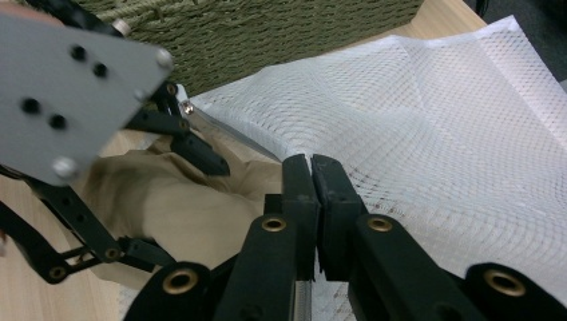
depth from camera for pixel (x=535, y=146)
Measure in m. 0.302 m
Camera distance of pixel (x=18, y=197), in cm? 25.8 cm
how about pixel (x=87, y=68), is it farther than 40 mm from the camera yes
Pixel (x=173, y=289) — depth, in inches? 2.2 in
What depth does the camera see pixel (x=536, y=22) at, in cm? 124.4 cm
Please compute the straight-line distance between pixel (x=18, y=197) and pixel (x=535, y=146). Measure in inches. 19.9 in
